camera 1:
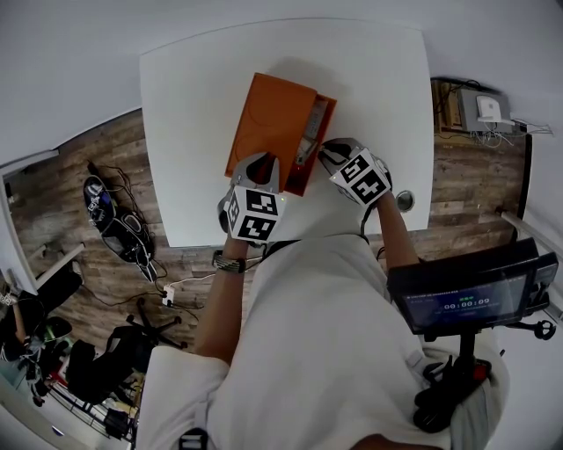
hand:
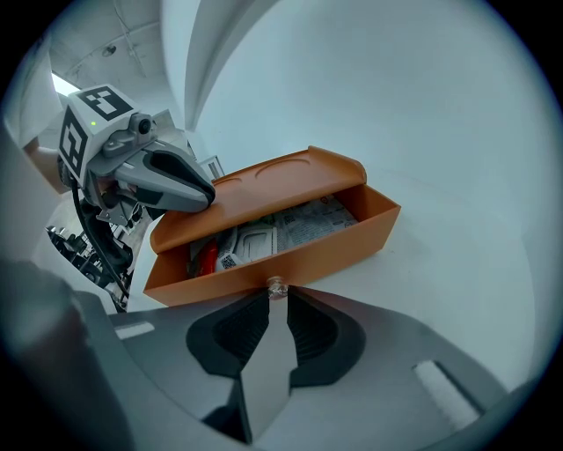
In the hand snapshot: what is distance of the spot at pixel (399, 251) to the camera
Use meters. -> Approximately 0.134 m.
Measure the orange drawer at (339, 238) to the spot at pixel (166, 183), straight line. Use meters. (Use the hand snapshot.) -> That's roughly 0.170 m.
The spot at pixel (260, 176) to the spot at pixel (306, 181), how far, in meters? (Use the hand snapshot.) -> I get 0.070 m.
